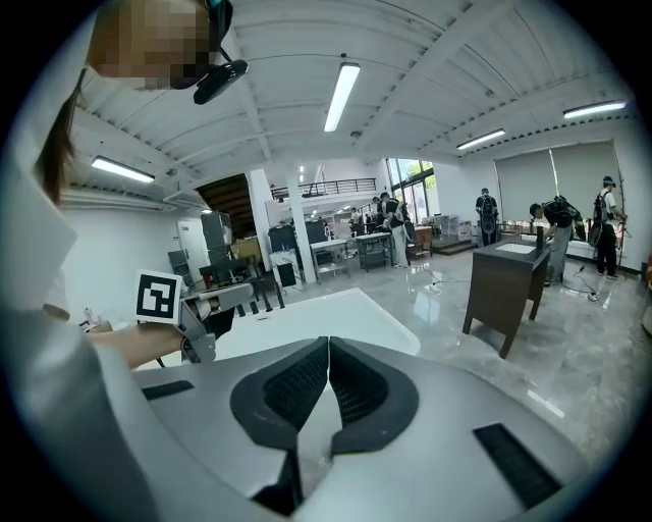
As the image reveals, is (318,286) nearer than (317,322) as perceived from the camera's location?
No

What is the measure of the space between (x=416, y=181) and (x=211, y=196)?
6.47 m

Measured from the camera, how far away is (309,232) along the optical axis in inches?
130.27

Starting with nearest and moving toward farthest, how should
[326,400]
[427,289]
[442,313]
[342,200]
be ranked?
[326,400], [442,313], [427,289], [342,200]

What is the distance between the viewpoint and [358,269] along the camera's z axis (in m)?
3.71

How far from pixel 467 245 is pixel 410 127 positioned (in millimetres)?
3542

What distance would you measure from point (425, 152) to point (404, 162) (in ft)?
5.58

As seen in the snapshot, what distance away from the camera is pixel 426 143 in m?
2.93

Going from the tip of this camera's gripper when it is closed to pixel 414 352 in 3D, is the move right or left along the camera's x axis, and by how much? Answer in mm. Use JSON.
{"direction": "right", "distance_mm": 330}

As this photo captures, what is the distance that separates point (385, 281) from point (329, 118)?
2716mm

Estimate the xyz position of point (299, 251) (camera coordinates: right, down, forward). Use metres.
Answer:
(-0.668, -0.242, 3.401)

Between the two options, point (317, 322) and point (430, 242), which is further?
point (430, 242)

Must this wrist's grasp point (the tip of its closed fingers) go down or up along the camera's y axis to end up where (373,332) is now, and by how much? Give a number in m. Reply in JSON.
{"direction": "down", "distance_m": 0.280}

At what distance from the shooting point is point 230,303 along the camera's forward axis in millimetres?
235

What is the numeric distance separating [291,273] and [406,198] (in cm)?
502.8

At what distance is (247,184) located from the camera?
327.3 cm

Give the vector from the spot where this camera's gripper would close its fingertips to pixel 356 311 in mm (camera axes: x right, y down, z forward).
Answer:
(170, 243, 782)

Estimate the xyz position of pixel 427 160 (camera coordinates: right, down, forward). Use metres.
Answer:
(2.773, -2.860, 3.424)

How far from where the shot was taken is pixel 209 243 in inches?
118.54

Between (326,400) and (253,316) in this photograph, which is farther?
(253,316)

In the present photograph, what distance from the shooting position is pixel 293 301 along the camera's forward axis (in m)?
2.53

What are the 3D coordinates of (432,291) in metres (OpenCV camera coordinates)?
(1.501, 0.420, 1.963)

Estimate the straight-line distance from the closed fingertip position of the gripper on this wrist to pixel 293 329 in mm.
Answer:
803

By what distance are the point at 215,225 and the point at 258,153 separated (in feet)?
6.04

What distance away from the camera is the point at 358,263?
4.03 meters

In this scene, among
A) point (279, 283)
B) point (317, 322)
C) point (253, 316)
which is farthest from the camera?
point (279, 283)

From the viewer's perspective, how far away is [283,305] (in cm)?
107.2
